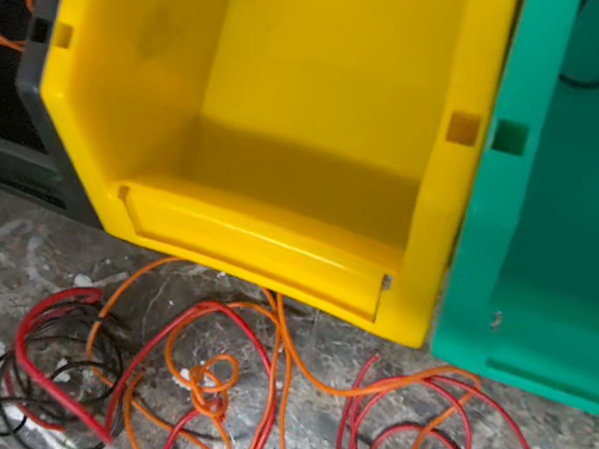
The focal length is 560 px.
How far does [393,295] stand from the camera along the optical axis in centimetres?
15.8

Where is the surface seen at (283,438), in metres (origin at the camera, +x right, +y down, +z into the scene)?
(-0.007, 0.077, 0.217)

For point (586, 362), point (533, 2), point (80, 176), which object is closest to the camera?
point (533, 2)

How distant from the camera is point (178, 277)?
0.232 meters

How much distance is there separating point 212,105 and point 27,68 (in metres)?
0.078

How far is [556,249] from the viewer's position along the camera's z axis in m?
0.187

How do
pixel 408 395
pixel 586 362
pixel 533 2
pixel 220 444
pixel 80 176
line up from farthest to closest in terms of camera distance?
pixel 220 444, pixel 408 395, pixel 80 176, pixel 586 362, pixel 533 2

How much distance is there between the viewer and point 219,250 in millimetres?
189

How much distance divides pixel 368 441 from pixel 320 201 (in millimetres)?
84

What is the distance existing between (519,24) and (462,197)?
3.7 centimetres

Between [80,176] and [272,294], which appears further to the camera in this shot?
[272,294]

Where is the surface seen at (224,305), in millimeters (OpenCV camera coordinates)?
(-31, 30, 224)

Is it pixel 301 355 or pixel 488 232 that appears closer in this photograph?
pixel 488 232

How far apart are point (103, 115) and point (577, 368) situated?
152 mm

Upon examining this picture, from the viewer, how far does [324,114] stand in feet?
0.692

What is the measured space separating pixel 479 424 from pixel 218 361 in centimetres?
9.9

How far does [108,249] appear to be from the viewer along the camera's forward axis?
0.242m

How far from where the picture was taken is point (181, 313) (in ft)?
0.753

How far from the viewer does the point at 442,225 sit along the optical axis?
130mm

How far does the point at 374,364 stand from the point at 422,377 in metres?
0.017

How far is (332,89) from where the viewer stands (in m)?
0.211

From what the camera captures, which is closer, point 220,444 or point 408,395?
point 408,395

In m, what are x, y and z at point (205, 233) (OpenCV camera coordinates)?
(-0.032, 0.003, 0.184)
